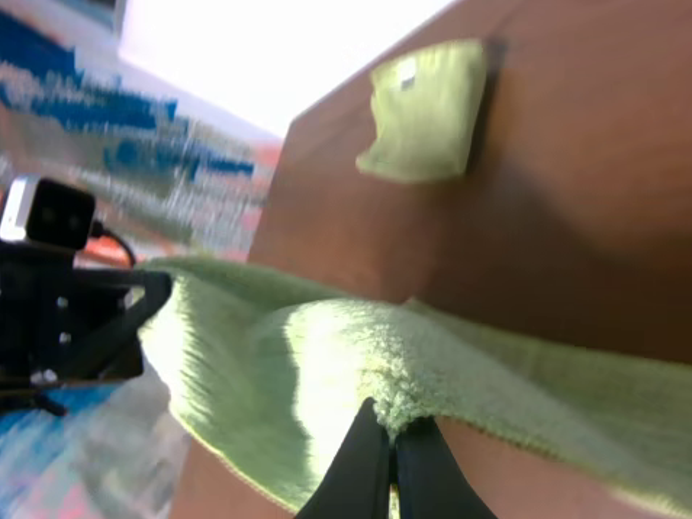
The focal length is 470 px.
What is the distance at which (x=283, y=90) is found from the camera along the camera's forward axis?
3.315 feet

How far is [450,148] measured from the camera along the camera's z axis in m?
0.42

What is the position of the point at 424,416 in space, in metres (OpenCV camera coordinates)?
(0.014, 0.027, 0.080)

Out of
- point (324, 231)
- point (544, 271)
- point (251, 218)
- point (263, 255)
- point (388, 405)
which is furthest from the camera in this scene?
point (251, 218)

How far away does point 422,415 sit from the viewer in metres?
0.08

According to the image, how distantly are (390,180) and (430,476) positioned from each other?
509 mm

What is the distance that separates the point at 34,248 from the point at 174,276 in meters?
0.10

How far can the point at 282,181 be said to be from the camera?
93.1 cm

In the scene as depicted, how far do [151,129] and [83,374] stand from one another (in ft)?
3.18

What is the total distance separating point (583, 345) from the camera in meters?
0.28

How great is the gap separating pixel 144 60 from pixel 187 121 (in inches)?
6.05

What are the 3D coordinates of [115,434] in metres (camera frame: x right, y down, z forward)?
(-0.507, 0.387, 1.081)

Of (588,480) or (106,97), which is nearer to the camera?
(588,480)

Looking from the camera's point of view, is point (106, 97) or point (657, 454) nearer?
point (657, 454)

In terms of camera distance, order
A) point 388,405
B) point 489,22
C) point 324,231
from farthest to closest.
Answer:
point 324,231 > point 489,22 > point 388,405

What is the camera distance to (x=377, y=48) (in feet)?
2.50

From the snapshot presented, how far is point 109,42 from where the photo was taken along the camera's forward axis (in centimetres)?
107.4

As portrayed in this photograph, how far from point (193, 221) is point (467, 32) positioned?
32.87 inches

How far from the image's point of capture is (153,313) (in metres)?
0.26

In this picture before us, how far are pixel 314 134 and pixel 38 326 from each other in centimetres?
65.0

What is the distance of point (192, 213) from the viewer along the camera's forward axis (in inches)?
45.67

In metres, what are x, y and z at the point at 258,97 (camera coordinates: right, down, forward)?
(-0.194, -0.365, 1.078)
